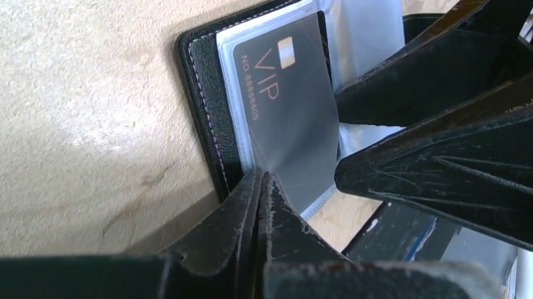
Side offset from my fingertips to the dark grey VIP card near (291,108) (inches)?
right: 0.5 in

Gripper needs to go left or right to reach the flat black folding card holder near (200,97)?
left

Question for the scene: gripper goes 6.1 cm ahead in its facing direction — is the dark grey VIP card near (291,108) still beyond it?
no

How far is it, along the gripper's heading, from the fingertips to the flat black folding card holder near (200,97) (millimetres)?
approx. 9 mm

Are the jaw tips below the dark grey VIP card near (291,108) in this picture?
yes

